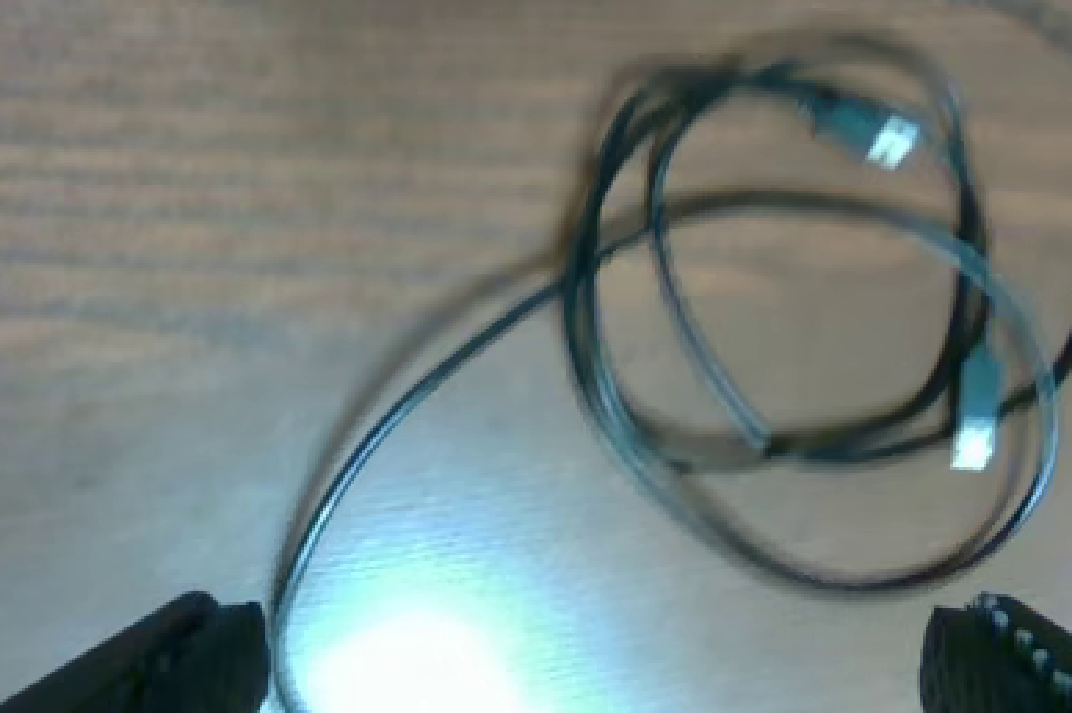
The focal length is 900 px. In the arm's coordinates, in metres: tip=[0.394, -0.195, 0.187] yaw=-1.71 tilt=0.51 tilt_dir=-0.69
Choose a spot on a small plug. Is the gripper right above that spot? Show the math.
Small plug: at (855, 122)
Spot straight below the gripper: (422, 419)
Error right in the image ~ 0.144 m
Error up in the image ~ 0.099 m
Image right, in the arm's axes = (cos(yaw), sin(yaw)) = (cos(-1.71), sin(-1.71)) = (-0.139, -0.990)
Image up, in the arm's axes = (-sin(yaw), cos(yaw)) = (0.990, -0.139)
Move = error right * image right + error up * image up = 0.144 * (-0.139, -0.990) + 0.099 * (0.990, -0.139) = (0.078, -0.156) m
New position = tip + move = (0.394, -0.195) + (0.078, -0.156) = (0.472, -0.351) m
Length of the move = sqrt(0.078**2 + (-0.156)**2) = 0.174 m
Lined up (within 0.02 m)? 0.174 >= 0.02, so no
